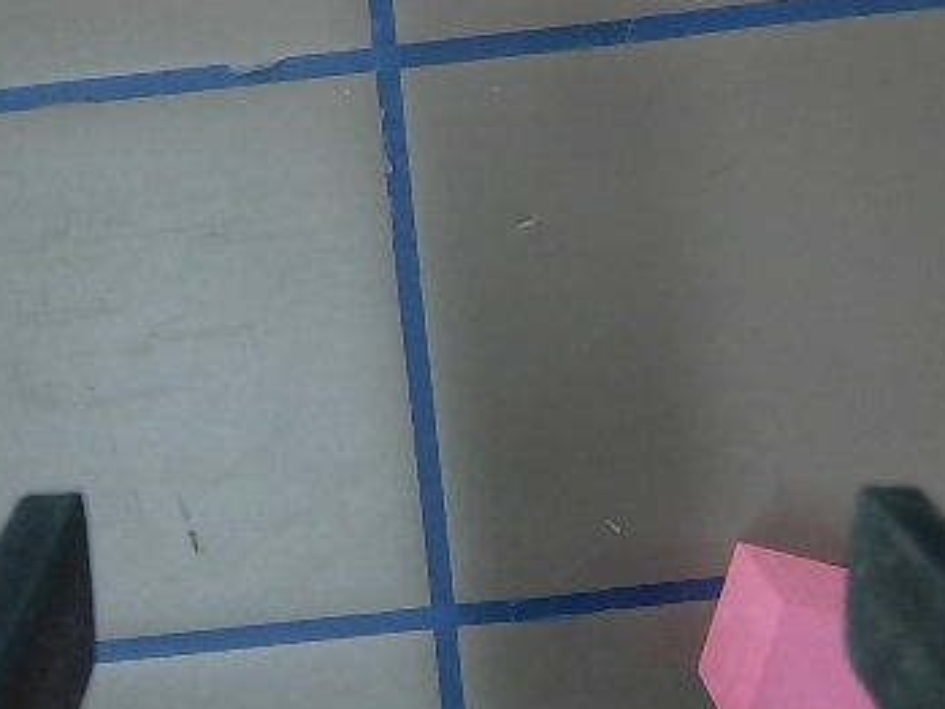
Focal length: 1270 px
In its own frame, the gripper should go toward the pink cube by 0.132 m to the right and 0.196 m down.
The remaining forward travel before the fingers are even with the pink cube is 0.281 m.
